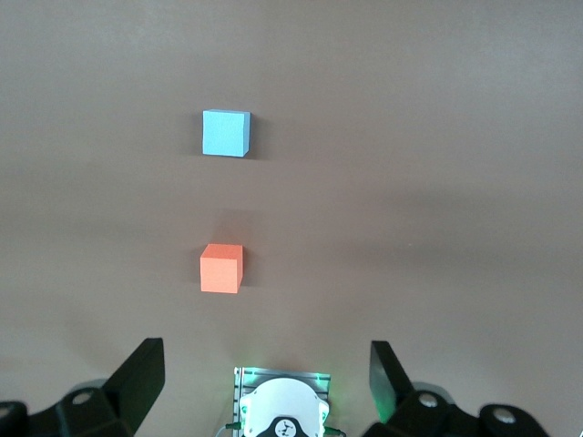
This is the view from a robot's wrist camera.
**Question:** Point to the orange block, then give the depth in cm.
**Answer:** (x=221, y=268), 57.5cm

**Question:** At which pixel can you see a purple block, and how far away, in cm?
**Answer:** not in the image

**Question:** Could you estimate how far the spot at pixel (x=535, y=254) is from the camera (cm)? Digits only.
**Answer:** 62.7

**Question:** Depth reading at the blue block at pixel (x=225, y=133) (cm)? Digits only.
**Answer:** 50.0

